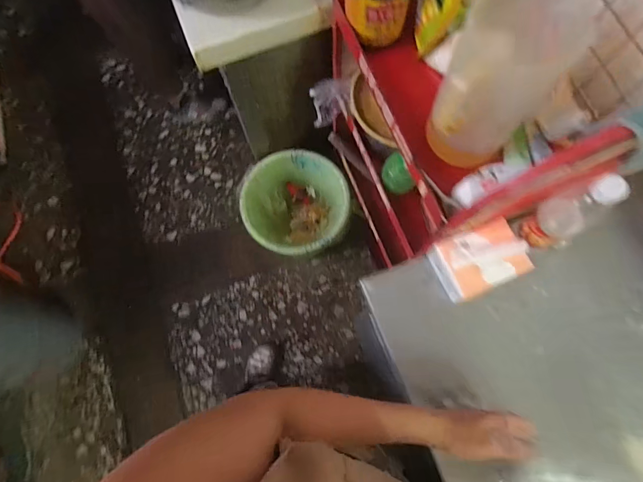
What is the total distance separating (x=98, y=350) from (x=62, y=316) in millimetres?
191

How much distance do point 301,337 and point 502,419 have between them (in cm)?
95.2

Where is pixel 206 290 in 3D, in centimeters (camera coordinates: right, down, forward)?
(-44.2, 19.0, 142.5)

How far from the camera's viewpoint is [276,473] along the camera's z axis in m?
0.243

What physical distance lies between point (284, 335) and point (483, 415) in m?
0.962

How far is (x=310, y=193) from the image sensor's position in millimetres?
1317

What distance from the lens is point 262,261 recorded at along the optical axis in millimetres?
1406

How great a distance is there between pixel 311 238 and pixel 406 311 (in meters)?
0.766

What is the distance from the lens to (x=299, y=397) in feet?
1.242

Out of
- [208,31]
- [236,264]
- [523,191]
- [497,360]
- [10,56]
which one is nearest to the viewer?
[523,191]

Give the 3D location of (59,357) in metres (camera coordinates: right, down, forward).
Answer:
(-0.917, 0.409, 1.301)

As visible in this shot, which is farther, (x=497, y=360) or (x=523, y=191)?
(x=497, y=360)

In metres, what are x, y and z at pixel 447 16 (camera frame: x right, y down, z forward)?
(0.205, -0.364, 0.604)

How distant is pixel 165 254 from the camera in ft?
4.742

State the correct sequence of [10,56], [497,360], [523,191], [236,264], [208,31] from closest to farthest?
[523,191], [497,360], [208,31], [236,264], [10,56]

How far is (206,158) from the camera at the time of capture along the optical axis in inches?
59.94

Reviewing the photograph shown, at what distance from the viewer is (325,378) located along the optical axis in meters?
1.303

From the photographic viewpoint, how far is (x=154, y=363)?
134.4 centimetres

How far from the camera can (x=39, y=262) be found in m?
1.385

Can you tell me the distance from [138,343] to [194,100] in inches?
38.89

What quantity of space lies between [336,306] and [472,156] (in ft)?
2.832

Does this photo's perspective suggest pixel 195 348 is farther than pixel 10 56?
No

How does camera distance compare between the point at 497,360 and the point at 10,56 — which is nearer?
the point at 497,360
